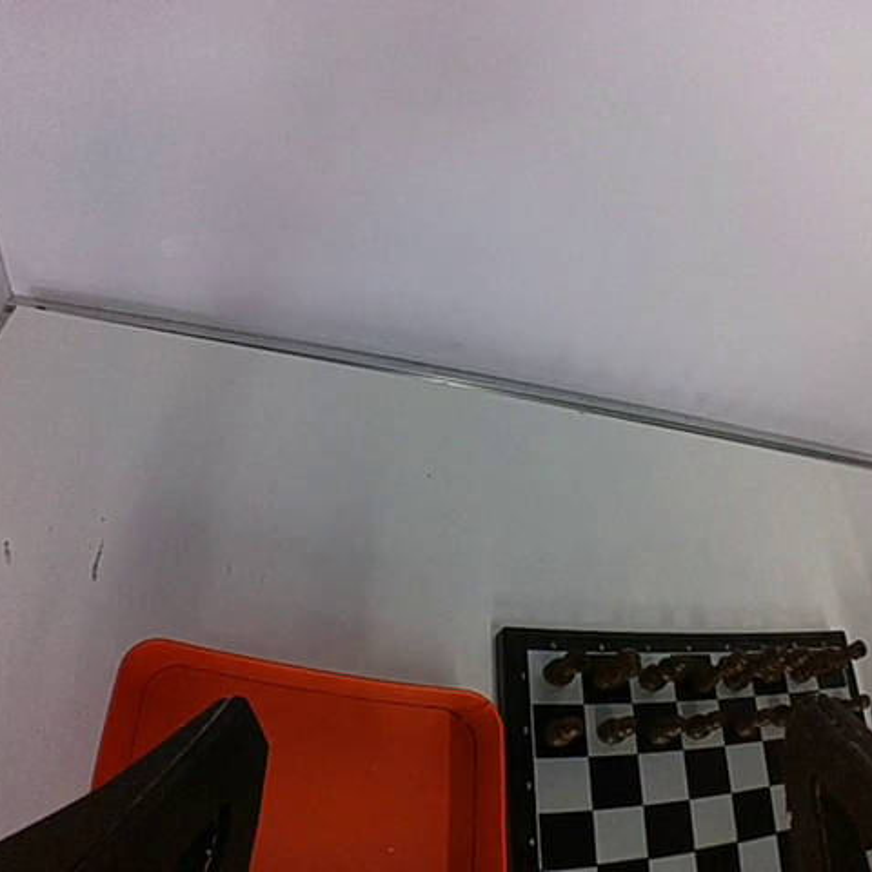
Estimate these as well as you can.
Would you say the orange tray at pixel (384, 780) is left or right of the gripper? left
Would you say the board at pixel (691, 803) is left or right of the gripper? right
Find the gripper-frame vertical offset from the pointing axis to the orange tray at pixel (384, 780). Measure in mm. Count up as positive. -201
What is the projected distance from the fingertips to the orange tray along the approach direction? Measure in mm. 115
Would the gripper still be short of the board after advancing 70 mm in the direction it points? Yes.
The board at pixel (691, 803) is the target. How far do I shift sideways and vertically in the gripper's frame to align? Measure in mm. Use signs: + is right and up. [100, -246]
